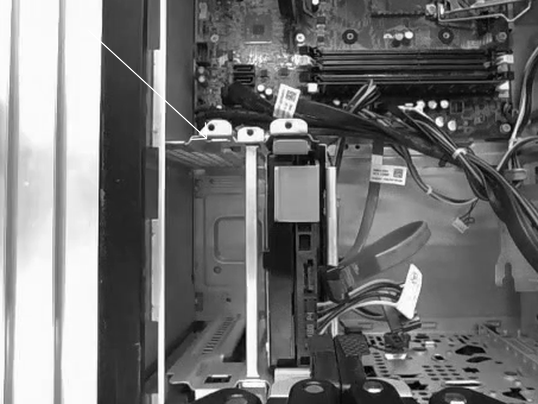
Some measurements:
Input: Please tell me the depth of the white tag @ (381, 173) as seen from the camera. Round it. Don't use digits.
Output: thirty-two centimetres
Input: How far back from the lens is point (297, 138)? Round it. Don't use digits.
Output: twenty-two centimetres
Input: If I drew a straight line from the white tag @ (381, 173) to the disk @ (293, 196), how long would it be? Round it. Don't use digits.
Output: twelve centimetres
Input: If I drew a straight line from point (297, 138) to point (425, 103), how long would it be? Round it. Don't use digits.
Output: seventeen centimetres
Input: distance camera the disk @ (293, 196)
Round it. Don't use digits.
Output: twenty-two centimetres
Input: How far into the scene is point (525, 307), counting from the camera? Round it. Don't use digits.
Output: thirty-four centimetres
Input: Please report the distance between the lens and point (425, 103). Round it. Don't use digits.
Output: thirty-five centimetres
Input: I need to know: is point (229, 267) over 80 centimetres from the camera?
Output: no
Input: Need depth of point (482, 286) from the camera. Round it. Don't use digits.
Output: thirty-six centimetres
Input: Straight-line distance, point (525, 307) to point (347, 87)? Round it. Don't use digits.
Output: twenty-one centimetres
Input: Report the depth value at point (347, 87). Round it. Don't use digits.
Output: thirty-three centimetres
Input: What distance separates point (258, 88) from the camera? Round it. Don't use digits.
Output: thirty-five centimetres
